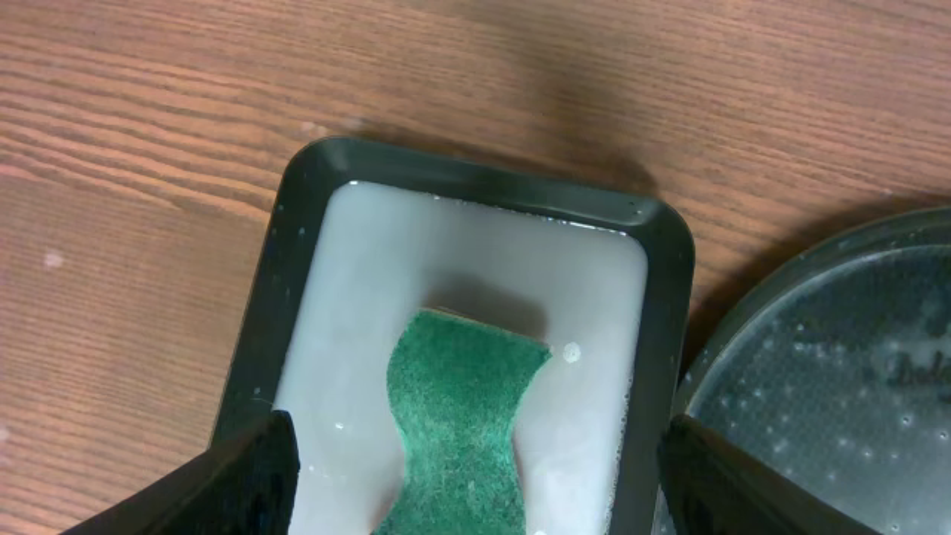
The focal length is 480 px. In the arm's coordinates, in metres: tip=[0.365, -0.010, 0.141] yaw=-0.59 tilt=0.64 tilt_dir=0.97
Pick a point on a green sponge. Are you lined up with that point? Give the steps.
Green sponge: at (464, 416)
Going straight down, the gripper lands at: (474, 394)
Error right in the image ≈ -0.004 m
Error up in the image ≈ -0.009 m
Image right, in the arm's axes = (cos(yaw), sin(yaw)) = (cos(-0.59), sin(-0.59)) = (0.831, -0.556)
Image up, in the arm's axes = (-sin(yaw), cos(yaw)) = (0.556, 0.831)
Move = error right × image right + error up × image up = -0.004 × (0.831, -0.556) + (-0.009) × (0.556, 0.831) = (-0.008, -0.005) m
Goal = tip + move = (0.365, -0.010) + (-0.008, -0.005) = (0.357, -0.015) m
Length of the move = √((-0.008)² + (-0.005)²) = 0.009 m
Lined up (within 0.02 m)? 0.009 < 0.02, so yes
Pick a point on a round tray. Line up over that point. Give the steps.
Round tray: at (847, 373)
Going straight down, the gripper lands at: (474, 394)
Error right in the image ≈ 0.187 m
Error up in the image ≈ 0.011 m
Image right, in the arm's axes = (cos(yaw), sin(yaw)) = (cos(-0.59), sin(-0.59)) = (0.831, -0.556)
Image up, in the arm's axes = (-sin(yaw), cos(yaw)) = (0.556, 0.831)
Move = error right × image right + error up × image up = 0.187 × (0.831, -0.556) + 0.011 × (0.556, 0.831) = (0.162, -0.095) m
Goal = tip + move = (0.365, -0.010) + (0.162, -0.095) = (0.527, -0.105) m
Length of the move = √(0.162² + (-0.095)²) = 0.188 m
Lined up before the move (within 0.02 m)? 0.188 ≥ 0.02, so no
